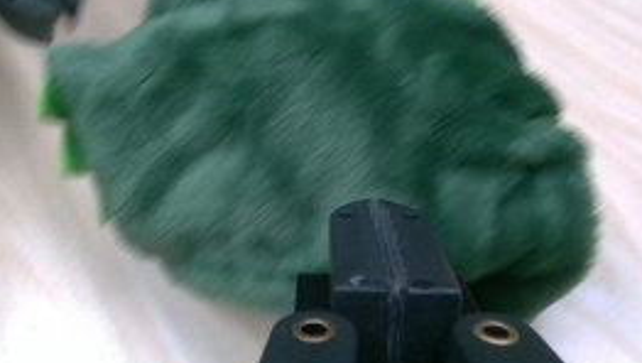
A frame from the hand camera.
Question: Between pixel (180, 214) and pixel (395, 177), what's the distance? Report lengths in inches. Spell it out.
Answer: two inches

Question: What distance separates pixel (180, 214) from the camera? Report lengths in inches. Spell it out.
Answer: six inches

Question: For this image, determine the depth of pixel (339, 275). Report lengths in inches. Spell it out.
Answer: three inches

